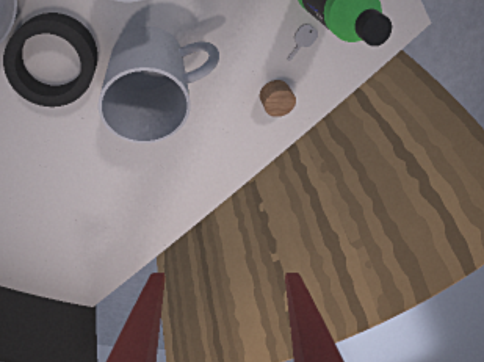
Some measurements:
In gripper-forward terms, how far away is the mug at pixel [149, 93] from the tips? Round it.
25cm
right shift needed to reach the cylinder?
Yes
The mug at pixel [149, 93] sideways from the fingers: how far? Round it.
Left 9cm
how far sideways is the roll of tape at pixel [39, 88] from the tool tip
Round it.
Left 21cm
